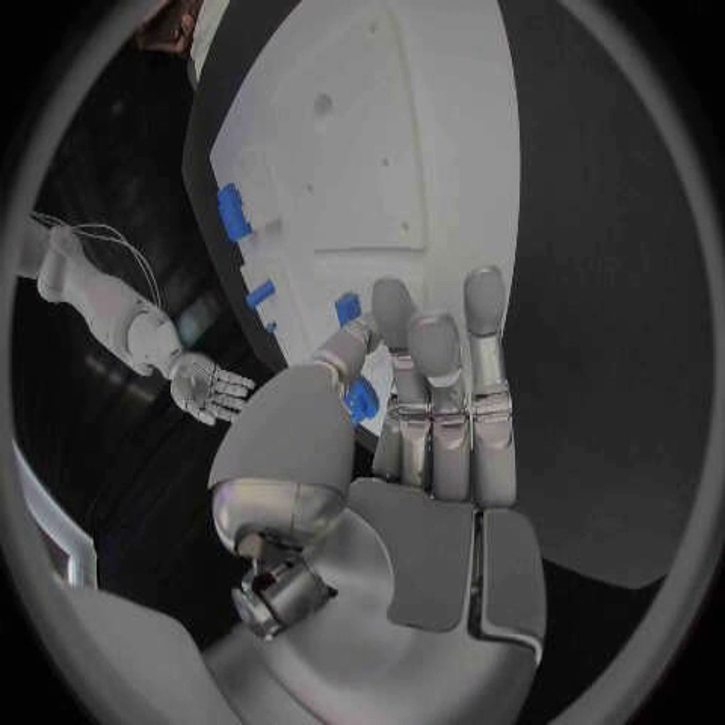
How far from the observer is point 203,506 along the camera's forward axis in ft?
2.019

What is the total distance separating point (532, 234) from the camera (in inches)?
2.98

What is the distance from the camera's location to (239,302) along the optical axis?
49.2 cm

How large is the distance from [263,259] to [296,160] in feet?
0.504

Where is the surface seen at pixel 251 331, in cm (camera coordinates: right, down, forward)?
(-35.2, -7.9, 56.5)

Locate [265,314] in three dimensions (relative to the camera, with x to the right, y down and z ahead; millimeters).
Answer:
(-178, -69, 329)

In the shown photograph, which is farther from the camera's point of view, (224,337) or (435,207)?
(224,337)

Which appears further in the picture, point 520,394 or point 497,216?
point 520,394

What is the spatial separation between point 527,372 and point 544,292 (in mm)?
49

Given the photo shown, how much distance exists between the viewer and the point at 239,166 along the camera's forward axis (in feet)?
0.556

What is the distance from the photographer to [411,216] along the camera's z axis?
104 mm

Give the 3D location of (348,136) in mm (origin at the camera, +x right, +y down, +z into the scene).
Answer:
(-11, -112, 96)

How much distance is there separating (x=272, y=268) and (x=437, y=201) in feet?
0.667

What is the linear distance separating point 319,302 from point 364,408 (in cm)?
11.7

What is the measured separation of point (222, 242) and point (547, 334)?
0.527 m

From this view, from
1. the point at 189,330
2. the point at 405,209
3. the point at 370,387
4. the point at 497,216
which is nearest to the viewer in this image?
the point at 497,216

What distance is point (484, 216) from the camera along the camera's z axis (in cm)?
8.6

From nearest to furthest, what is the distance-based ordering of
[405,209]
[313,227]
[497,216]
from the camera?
[497,216], [405,209], [313,227]

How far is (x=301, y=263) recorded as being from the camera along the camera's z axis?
0.663ft

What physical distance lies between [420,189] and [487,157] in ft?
0.127

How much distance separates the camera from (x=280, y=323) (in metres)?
0.304

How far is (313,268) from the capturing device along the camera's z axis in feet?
0.635

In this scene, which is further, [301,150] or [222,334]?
[222,334]
